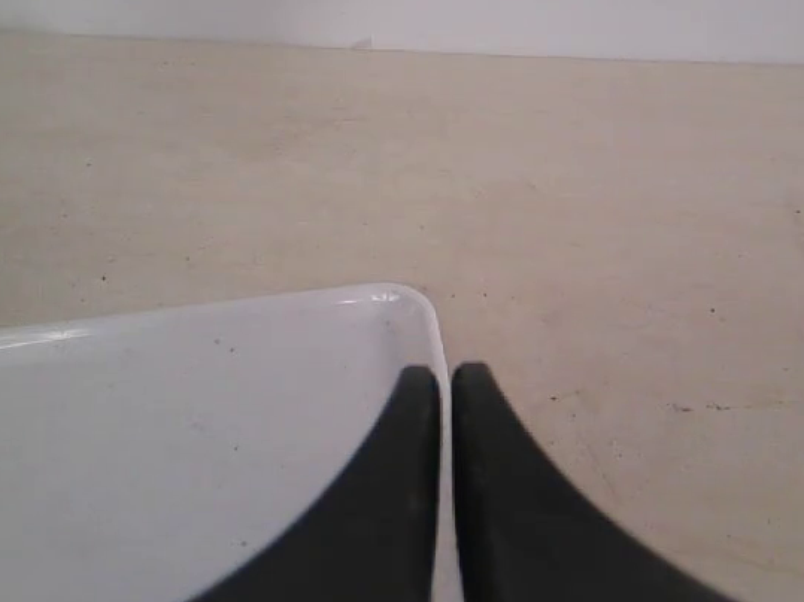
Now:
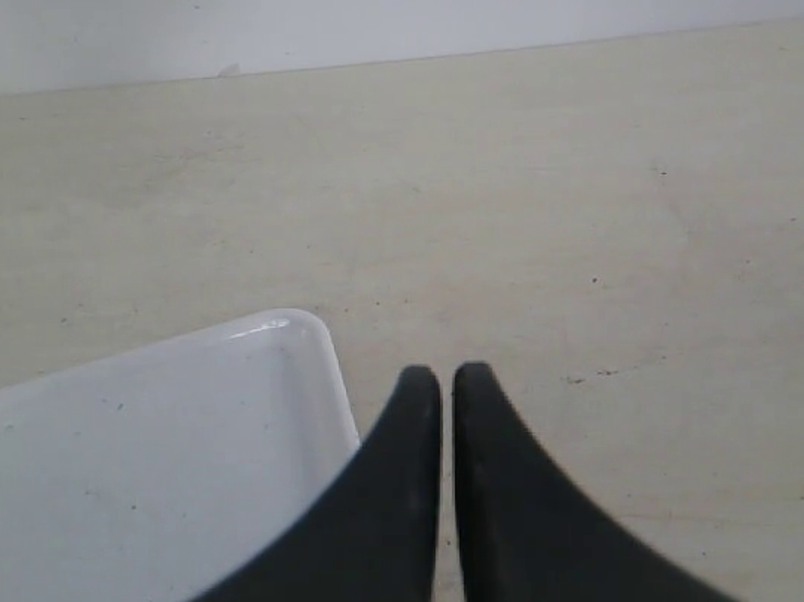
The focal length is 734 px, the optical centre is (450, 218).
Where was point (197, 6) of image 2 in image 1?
out of view
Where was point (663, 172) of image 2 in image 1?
[796, 210]
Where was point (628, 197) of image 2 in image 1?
[756, 230]
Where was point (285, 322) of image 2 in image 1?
[394, 297]
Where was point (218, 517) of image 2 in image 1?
[312, 474]
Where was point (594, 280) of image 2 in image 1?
[711, 310]
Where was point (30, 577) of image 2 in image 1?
[132, 496]
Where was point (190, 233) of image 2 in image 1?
[310, 195]
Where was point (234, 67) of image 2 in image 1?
[367, 42]
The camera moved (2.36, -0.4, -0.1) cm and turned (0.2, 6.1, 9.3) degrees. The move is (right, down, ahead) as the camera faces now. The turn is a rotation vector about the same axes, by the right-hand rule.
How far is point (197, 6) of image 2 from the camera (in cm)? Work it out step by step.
In image 1: out of view, so can't triangulate
Depth by eye: about 66.8 cm
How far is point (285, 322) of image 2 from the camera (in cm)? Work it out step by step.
In image 1: (394, 297)
Lens distortion: small
Without the rotation = (394, 297) rotated by (-0.2, -6.1, -9.3) degrees = (329, 315)
Parallax in x = 329 - 285 = 44 px
Pixels from centre = 329 - 450 = -121 px
Depth = (focal length * move right - pixels from centre * move ahead) / parallax = (734 * 2.36 - (-121) * (-0.1)) / 44 = (1732.24 - 12.1) / 44 = 1720.14 / 44 = 39.1 cm
